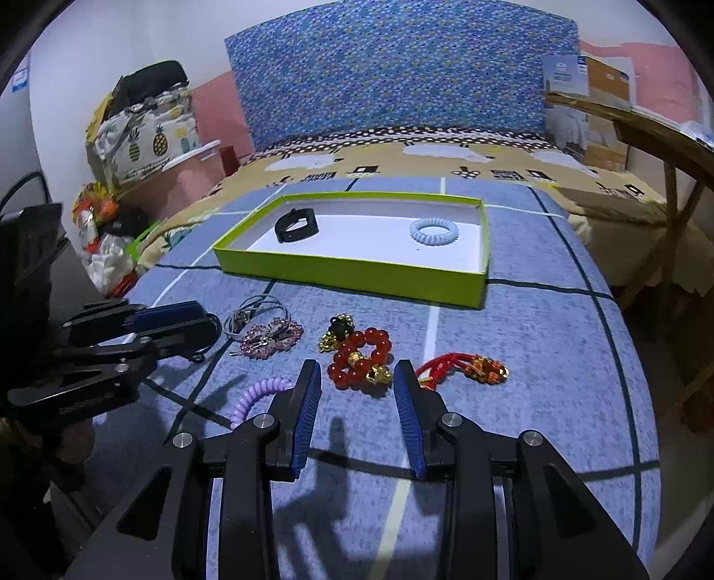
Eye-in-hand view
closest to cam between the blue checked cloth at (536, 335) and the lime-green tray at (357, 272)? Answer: the blue checked cloth
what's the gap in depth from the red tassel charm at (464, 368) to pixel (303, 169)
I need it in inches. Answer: 28.0 inches
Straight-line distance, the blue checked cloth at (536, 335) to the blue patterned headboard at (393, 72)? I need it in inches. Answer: 56.4 inches
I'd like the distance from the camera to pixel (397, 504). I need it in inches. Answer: 4.2 inches
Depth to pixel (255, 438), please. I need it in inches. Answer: 2.7 inches
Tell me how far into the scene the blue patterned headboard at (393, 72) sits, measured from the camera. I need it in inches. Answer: 39.8 inches
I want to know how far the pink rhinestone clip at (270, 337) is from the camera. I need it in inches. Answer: 8.0 inches
